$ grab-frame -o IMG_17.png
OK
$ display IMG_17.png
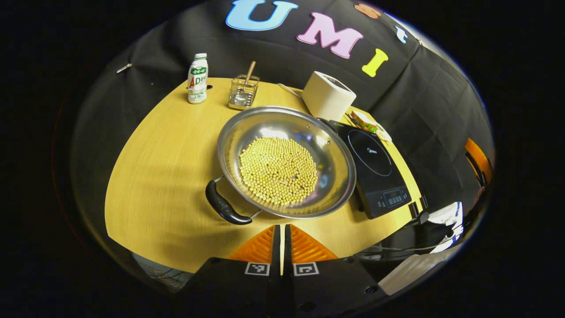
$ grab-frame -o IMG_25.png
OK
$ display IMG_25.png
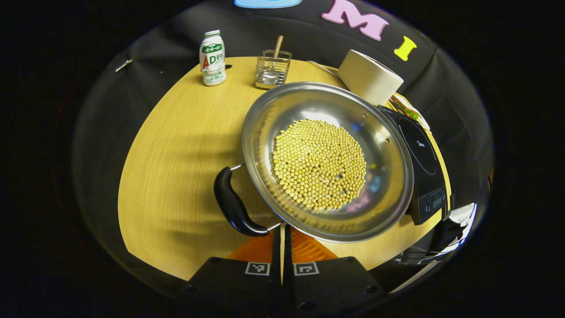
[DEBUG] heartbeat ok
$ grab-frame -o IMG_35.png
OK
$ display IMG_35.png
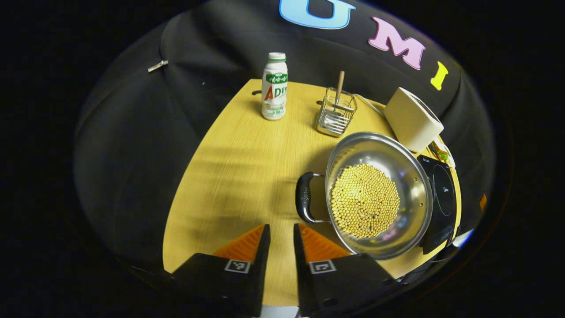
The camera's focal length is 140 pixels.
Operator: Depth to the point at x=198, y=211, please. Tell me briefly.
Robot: Close to 7.7 inches.
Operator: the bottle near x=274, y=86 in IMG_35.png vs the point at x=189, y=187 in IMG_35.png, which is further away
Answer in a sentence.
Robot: The bottle near x=274, y=86 in IMG_35.png is the more distant one.
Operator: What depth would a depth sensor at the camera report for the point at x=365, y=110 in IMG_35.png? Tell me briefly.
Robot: About 17.9 inches.
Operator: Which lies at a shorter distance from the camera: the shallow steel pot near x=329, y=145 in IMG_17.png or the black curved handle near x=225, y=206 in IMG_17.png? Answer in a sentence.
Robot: The black curved handle is closest.
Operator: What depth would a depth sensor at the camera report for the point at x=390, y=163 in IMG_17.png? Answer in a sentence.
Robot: It's 15.9 inches away.
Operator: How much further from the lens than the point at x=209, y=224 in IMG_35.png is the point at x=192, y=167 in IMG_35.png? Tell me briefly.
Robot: Just about 2.0 inches.
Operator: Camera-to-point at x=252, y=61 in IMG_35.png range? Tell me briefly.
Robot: Roughly 17.3 inches from the viewpoint.
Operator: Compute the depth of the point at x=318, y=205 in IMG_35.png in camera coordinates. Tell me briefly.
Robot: Maybe 9.3 inches.
